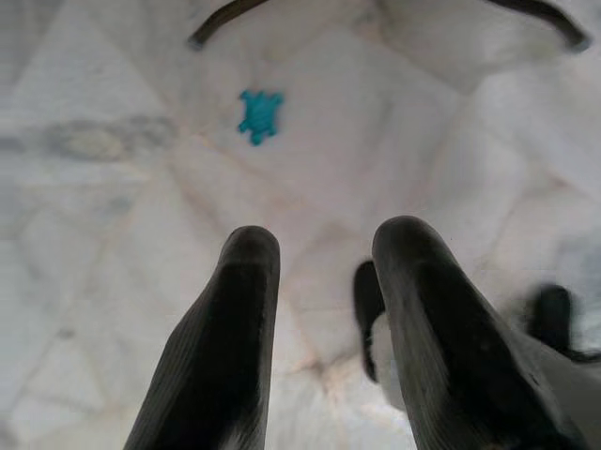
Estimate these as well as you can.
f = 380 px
Query: Give a pixel on the floor, and its distance along the optical axis in millimeters. If something is missing from the image, reply "null".
Result: (122,262), 669 millimetres
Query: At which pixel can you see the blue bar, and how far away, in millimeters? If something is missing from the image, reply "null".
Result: null
